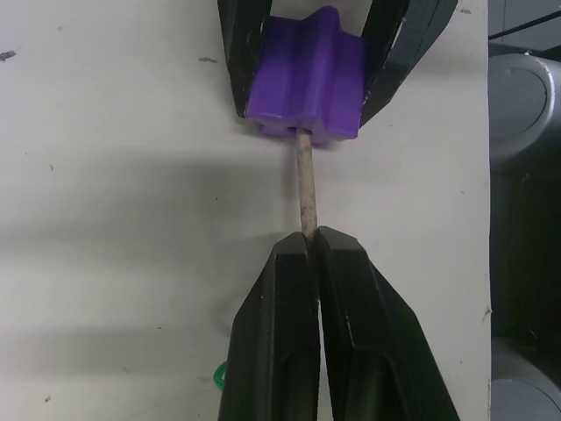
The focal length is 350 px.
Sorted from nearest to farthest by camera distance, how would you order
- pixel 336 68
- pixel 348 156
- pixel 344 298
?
pixel 344 298 → pixel 336 68 → pixel 348 156

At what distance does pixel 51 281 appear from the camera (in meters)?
0.099

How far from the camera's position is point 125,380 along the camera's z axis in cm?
10.0

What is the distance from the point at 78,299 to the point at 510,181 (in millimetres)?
327

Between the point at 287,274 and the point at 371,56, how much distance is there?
0.065 m

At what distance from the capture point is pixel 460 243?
118 mm

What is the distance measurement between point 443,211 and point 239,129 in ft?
0.244

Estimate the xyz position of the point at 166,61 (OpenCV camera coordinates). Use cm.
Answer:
(-3.6, -4.7, 10.9)

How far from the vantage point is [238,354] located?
60 mm

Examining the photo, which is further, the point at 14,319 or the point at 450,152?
the point at 450,152

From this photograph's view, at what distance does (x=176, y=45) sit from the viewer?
110mm

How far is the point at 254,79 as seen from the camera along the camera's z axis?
0.094 m

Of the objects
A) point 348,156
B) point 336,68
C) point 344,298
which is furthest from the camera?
point 348,156

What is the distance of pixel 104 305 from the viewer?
0.100m

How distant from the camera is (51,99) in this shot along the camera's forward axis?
0.103 m

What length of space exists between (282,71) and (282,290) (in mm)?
59

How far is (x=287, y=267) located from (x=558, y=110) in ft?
0.915

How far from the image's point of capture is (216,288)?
10.5 centimetres

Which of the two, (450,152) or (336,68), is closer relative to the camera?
(336,68)

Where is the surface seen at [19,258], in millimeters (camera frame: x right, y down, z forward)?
(-76, 14, 98)

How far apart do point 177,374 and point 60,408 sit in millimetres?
33

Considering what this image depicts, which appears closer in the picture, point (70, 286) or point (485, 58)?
point (70, 286)

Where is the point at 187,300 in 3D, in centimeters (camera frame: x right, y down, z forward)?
(-2.8, 2.7, 10.4)
